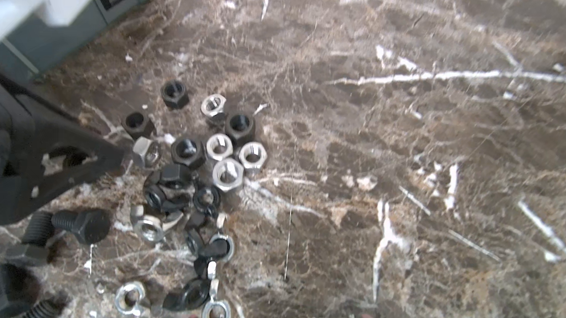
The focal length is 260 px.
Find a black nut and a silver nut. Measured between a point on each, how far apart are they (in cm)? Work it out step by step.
Black nut: pixel (175, 96), depth ≈ 22.0 cm
Silver nut: pixel (229, 169), depth ≈ 21.0 cm
Difference in the image plane ≈ 7.5 cm
Depth difference = 22.0 - 21.0 = 1.0 cm
Straight-line distance = √(difference in the image plane² + depth difference²) = √(7.5² + 1.0²) = 7.6 cm
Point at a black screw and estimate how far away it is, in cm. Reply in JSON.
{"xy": [87, 223], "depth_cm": 17.5}
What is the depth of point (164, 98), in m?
0.22
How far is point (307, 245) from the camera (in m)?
0.19
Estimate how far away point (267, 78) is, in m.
0.24
